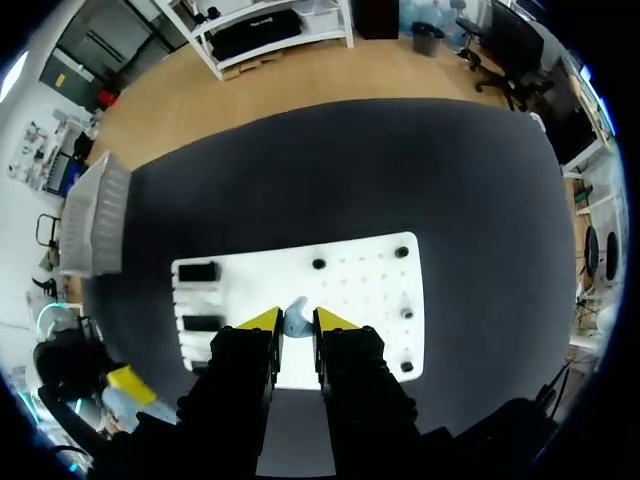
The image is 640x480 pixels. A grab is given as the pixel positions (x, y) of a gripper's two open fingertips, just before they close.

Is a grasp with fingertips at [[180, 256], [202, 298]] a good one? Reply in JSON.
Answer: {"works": true}

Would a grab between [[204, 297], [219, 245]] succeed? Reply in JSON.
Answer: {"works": true}

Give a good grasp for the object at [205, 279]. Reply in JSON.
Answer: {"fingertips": [[203, 255], [205, 291]]}

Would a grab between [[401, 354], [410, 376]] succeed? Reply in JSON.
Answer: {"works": true}

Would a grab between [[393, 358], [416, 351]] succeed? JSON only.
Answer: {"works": false, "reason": "misses"}

